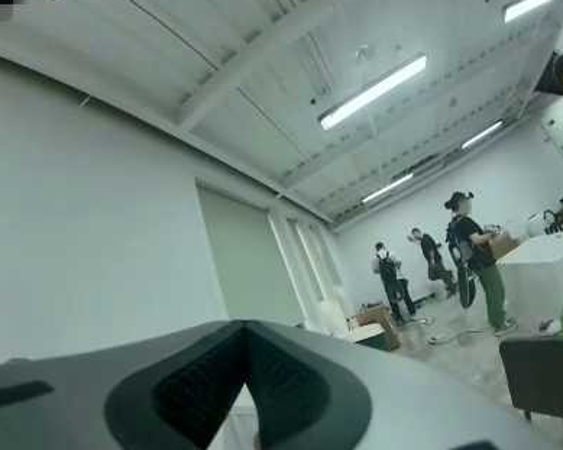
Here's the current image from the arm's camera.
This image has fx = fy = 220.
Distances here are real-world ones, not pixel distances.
Going straight from the point at (165, 42) to the point at (272, 73) covers eighty-nine centimetres.
Along the camera's viewing axis, the point at (165, 42) is one hundred three centimetres out.
Looking through the camera, the point at (378, 340) is about one hundred ninety-one centimetres away.
Measured from the camera, the point at (290, 120) is two hundred nineteen centimetres away.
For the point at (272, 73) versus the point at (394, 213), the deeper object is the point at (394, 213).
